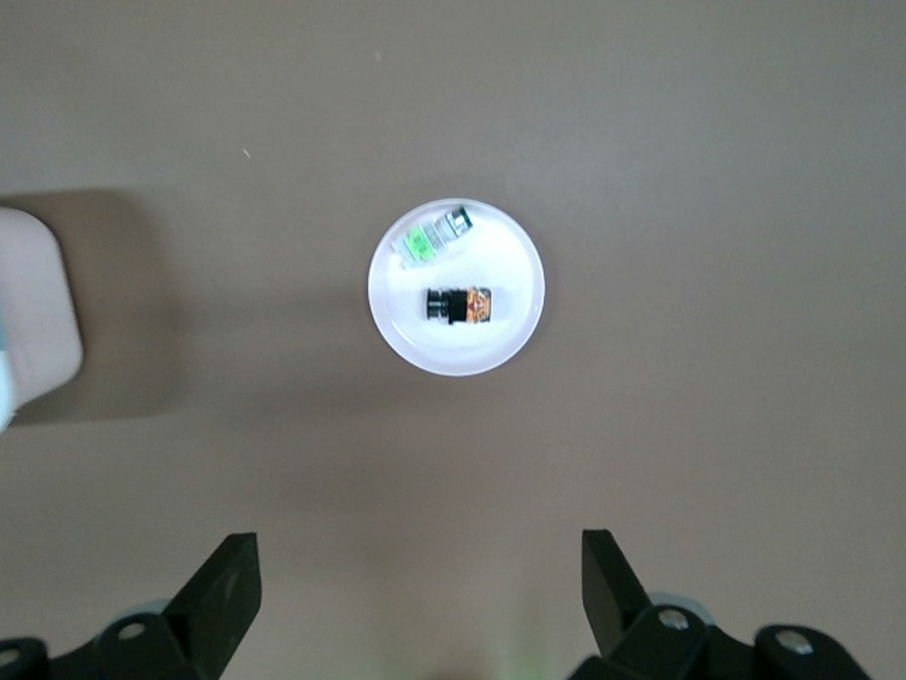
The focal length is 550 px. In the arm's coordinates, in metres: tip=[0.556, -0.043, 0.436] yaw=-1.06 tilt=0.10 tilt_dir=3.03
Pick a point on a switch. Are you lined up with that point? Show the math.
Switch: pixel (459, 302)
Going straight down, the gripper lands at: (465, 319)
Error right in the picture ≈ -0.006 m
Error up in the picture ≈ 0.017 m
Picture right, in the arm's axes = (cos(yaw), sin(yaw)) = (cos(-1.06), sin(-1.06)) = (0.489, -0.872)
Picture up, in the arm's axes = (-sin(yaw), cos(yaw)) = (0.872, 0.489)
Move = error right × picture right + error up × picture up = -0.006 × (0.489, -0.872) + 0.017 × (0.872, 0.489) = (0.012, 0.014) m
Target = tip + move = (0.556, -0.043) + (0.012, 0.014) = (0.568, -0.029) m
Distance to move = √(0.012² + 0.014²) = 0.018 m
Lined up (within 0.02 m)? 0.018 < 0.02, so yes
